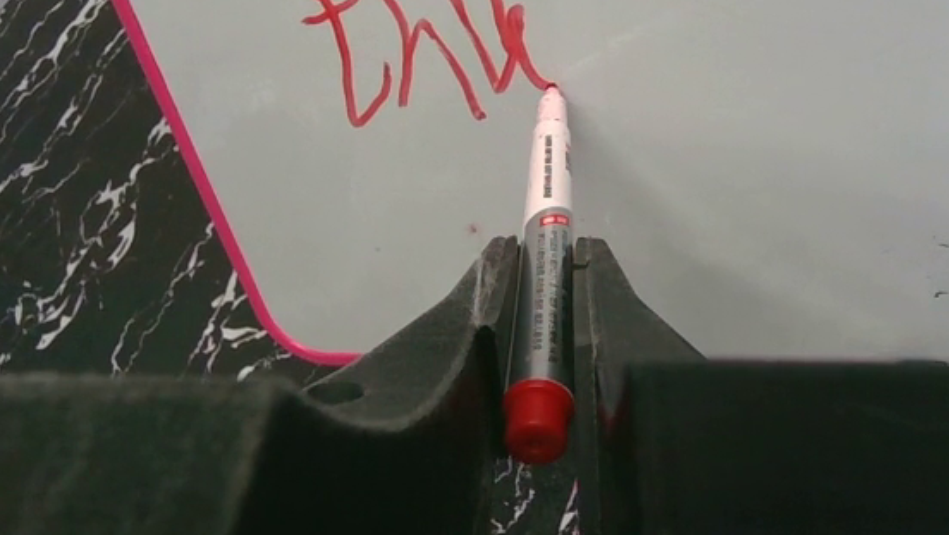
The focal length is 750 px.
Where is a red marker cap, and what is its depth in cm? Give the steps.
Location: (537, 399)
Edge pixels: (538, 379), (538, 463)
Span in the image = 463 - 379 = 84 px
True span ≈ 1.1 cm
Depth = focal length · true span / span in the image = 750 · 1.1 / 84 = 9.8 cm
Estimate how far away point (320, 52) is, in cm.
23.8
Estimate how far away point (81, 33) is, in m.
0.505
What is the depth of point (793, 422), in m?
0.033
